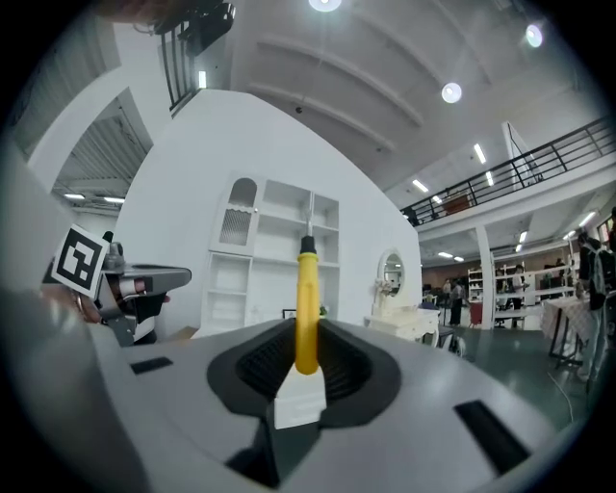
Operator: Find the screwdriver and give the pixel.
Robot: 307,306
Operator: What is the distance between the camera and the surface at 258,234? [feet]
Robot: 3.9 feet
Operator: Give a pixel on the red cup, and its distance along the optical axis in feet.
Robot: I can't find the red cup in this picture.
